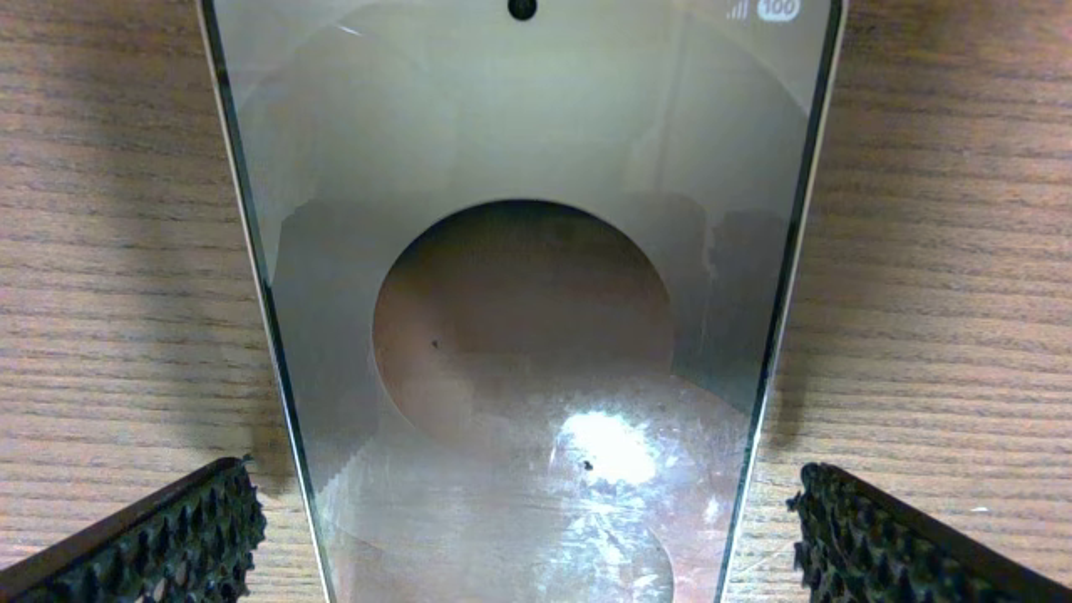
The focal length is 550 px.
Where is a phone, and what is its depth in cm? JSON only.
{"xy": [523, 164], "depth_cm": 7.8}
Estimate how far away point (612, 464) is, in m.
0.099
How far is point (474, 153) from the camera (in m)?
0.077
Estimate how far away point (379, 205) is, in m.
0.080
